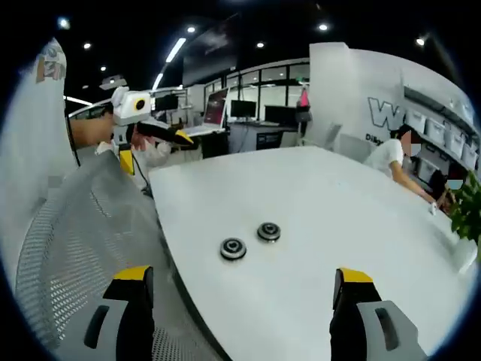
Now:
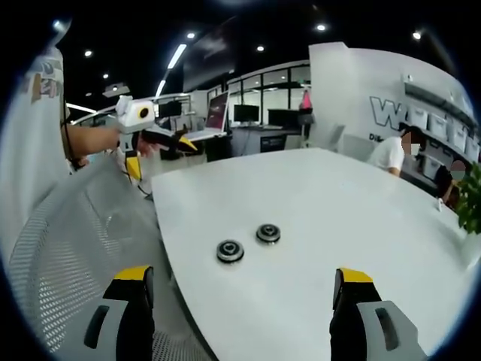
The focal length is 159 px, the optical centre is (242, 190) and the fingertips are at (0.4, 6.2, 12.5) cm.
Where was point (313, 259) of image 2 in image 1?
[312, 256]
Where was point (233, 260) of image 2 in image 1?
[236, 258]
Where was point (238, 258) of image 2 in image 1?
[241, 256]
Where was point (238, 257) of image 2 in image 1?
[241, 255]
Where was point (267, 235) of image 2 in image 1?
[267, 234]
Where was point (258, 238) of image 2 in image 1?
[259, 236]
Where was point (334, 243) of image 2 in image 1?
[331, 241]
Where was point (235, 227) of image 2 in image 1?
[236, 225]
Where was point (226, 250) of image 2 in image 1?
[229, 247]
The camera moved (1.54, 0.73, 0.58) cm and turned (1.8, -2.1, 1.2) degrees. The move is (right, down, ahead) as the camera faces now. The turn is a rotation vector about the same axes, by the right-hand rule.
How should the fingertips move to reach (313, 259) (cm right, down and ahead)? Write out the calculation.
In image 1: (312, 256)
Lens distortion: too large to triangulate
Estimated depth ≈ 23.5 cm
Right of the camera ≈ 12.2 cm
Down from the camera ≈ 11.7 cm
Offset = (right, down, depth) - fingertips = (12.2, 11.7, 23.5) - (0.4, 6.2, 12.5) = (11.8, 5.5, 11.0) cm
Between the fingers? no
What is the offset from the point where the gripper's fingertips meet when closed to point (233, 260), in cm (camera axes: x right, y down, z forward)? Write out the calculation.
In image 1: (236, 258)
Lens distortion: too large to triangulate
Estimated depth ≈ 22.4 cm
Right of the camera ≈ -1.4 cm
Down from the camera ≈ 10.5 cm
Offset = (right, down, depth) - fingertips = (-1.4, 10.5, 22.4) - (0.4, 6.2, 12.5) = (-1.8, 4.3, 9.9) cm
Between the fingers? no
